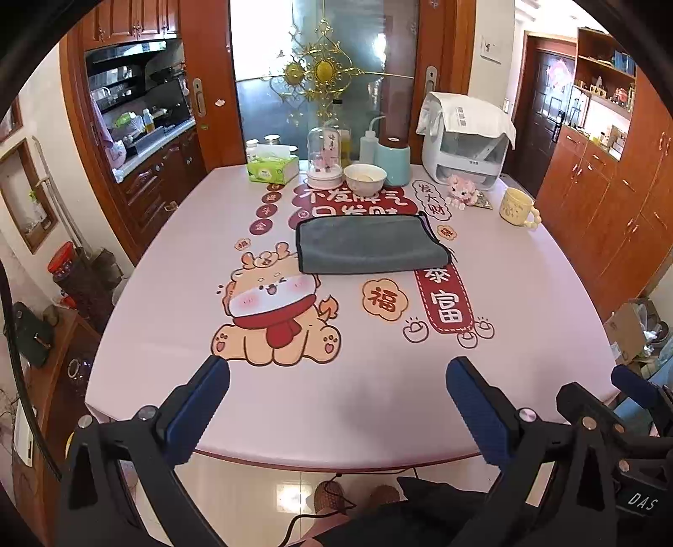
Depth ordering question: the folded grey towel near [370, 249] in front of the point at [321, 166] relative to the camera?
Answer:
yes
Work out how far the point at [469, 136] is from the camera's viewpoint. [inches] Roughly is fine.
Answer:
24 in
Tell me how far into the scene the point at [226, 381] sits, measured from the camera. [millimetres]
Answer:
104 mm
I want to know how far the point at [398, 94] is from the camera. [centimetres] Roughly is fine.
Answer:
68 cm
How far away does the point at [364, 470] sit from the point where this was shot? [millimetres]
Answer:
284 mm
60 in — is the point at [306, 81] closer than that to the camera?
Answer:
yes
